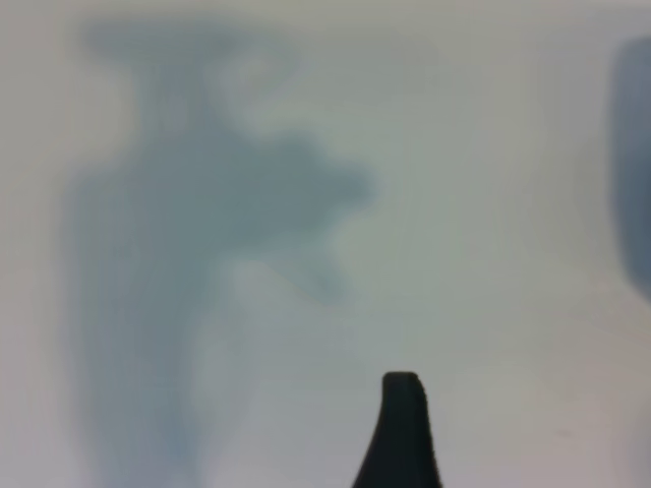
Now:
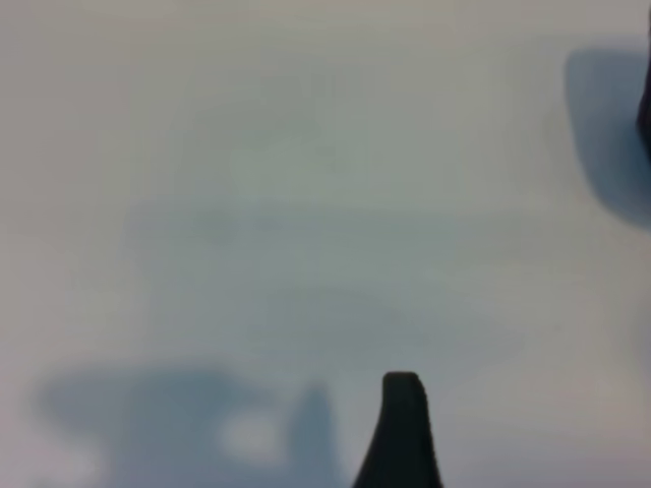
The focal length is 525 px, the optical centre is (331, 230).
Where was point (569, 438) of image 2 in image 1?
out of view
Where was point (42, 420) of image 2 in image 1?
out of view
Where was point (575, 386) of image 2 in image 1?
out of view
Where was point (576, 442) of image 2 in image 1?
out of view
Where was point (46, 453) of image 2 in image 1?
out of view
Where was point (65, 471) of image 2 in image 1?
out of view
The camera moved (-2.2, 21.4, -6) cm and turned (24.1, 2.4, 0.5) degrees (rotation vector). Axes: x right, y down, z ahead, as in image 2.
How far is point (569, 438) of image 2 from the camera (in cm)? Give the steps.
Match in image 1: out of view, so can't triangulate
Depth by eye ≈ 30.7 cm
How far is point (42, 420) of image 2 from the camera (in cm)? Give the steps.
Match in image 1: out of view, so can't triangulate
Depth by eye ≈ 28.8 cm
